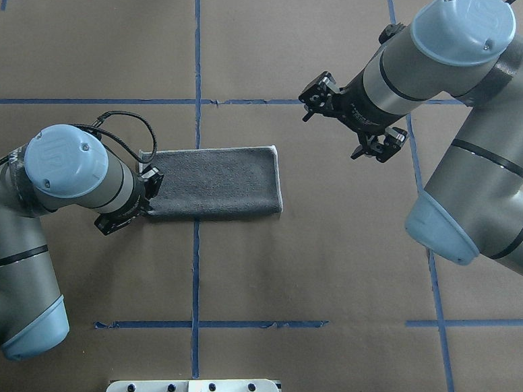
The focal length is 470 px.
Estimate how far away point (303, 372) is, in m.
0.732
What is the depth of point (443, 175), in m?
0.474
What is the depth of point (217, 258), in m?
0.792
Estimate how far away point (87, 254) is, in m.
0.793
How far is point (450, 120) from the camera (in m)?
0.889
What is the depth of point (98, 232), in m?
0.806
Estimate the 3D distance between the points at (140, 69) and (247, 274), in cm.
43.9
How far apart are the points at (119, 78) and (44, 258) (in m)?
0.468
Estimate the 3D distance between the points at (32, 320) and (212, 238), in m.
0.358
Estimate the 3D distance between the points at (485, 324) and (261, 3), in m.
0.713
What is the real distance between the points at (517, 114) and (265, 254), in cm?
45.4
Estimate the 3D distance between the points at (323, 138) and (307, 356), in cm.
37.7
